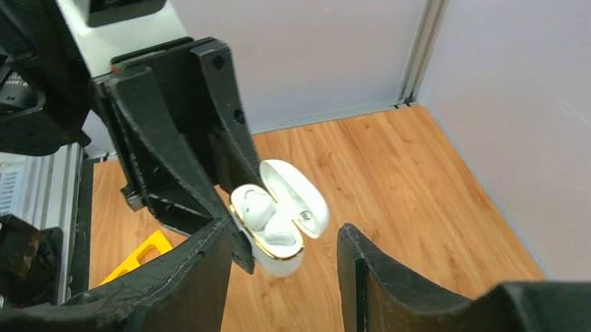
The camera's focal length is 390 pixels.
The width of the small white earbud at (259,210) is 0.6 inches.
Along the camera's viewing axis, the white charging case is 7.7 inches out.
